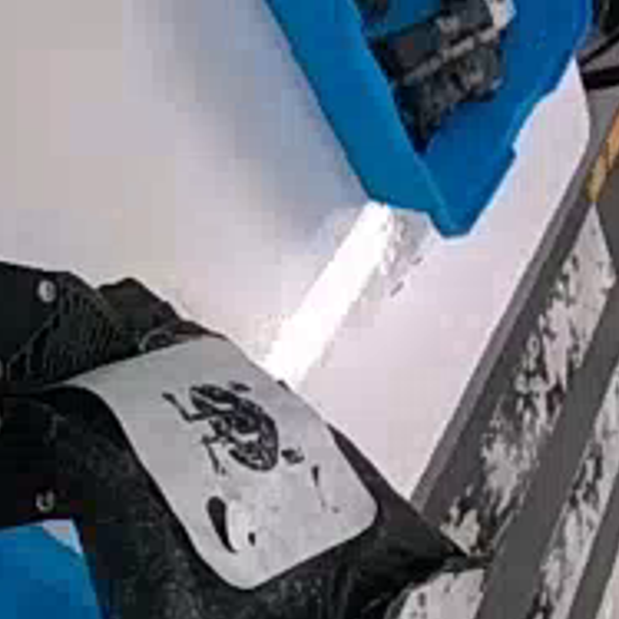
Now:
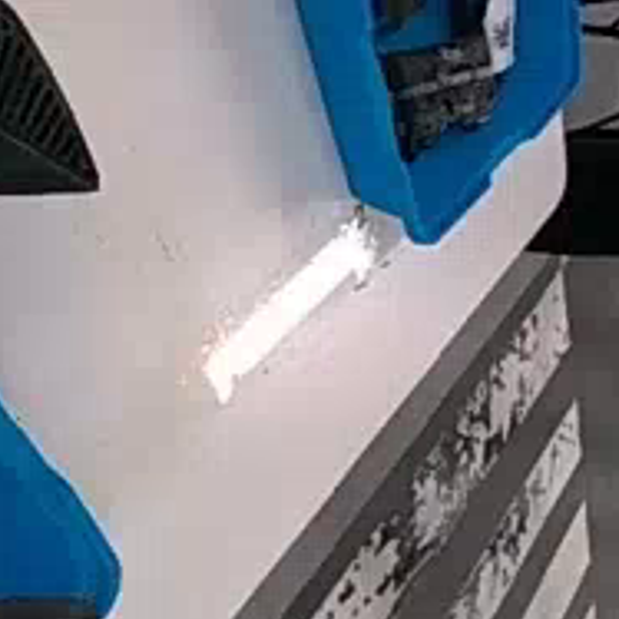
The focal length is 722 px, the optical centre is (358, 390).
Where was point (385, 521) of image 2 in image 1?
[460, 494]
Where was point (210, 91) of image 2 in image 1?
[200, 128]
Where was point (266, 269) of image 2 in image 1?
[295, 299]
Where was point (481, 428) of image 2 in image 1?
[539, 382]
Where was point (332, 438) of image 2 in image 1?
[396, 453]
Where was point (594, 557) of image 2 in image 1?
out of view
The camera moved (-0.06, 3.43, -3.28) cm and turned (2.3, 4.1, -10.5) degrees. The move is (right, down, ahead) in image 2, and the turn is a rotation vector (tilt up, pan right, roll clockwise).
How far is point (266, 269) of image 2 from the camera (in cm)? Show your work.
Match in image 1: (295, 299)
Lens distortion: small
Without the rotation = (295, 299) rotated by (-2.3, -4.1, 10.5) degrees = (258, 313)
Parallax in y = 313 - 269 = 44 px
Pixels from centre = 313 - 390 = -77 px
Depth = (focal length · move down - pixels from centre · move ahead) / parallax = (722 · 3.43 - (-77) · (-3.28)) / 44 = (2476.46 - 252.56) / 44 = 2223.9 / 44 = 50.5 cm
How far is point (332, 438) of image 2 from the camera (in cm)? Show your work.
Match in image 1: (396, 453)
Lens distortion: small
Without the rotation = (396, 453) rotated by (-2.3, -4.1, 10.5) degrees = (330, 483)
Parallax in y = 483 - 438 = 45 px
Pixels from centre = 483 - 390 = 93 px
Depth = (focal length · move down - pixels from centre · move ahead) / parallax = (722 · 3.43 - 93 · (-3.28)) / 45 = (2476.46 - (-305.04)) / 45 = 2781.5 / 45 = 61.8 cm
